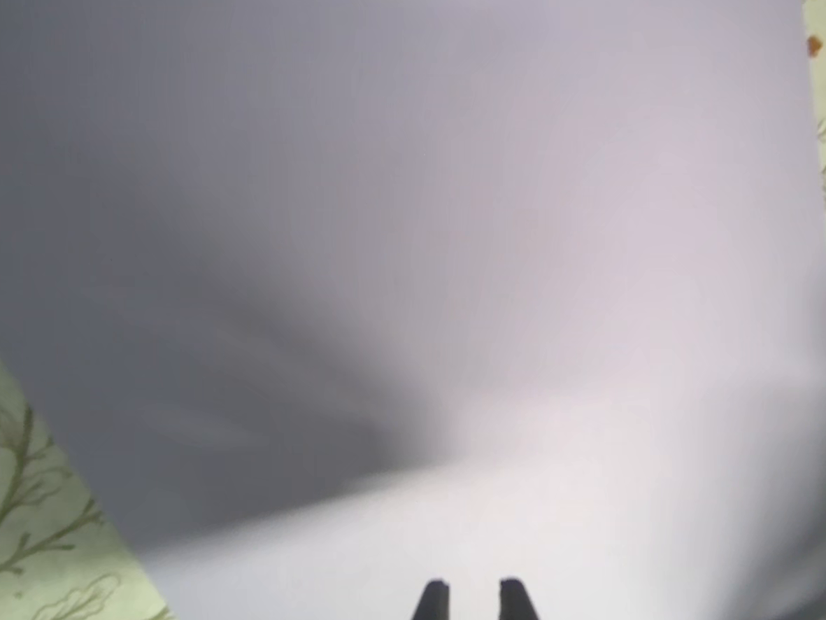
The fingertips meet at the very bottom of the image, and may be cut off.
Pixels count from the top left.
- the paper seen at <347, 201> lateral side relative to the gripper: left
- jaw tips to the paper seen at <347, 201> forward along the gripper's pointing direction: 42 mm
